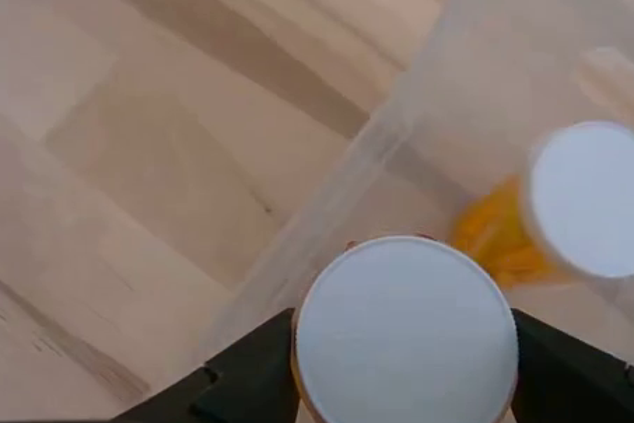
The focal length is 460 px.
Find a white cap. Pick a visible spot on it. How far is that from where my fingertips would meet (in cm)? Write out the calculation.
Where the fingertips would meet: at (407, 327), depth ≈ 10.9 cm
White cap: at (409, 348), depth ≈ 9.4 cm
Forward = object depth - fingertip depth = 9.4 - 10.9 = -1.5 cm
Right of the fingertips ≈ -0.1 cm
Down from the fingertips ≈ 0.2 cm
Straight-line distance = sqrt(forward^2 + right^2 + down^2) = sqrt((-1.5)^2 + (-0.1)^2 + 0.2^2) = 1.5 cm
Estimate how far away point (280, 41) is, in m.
0.190
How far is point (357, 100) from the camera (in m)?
0.191
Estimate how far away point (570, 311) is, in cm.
19.2
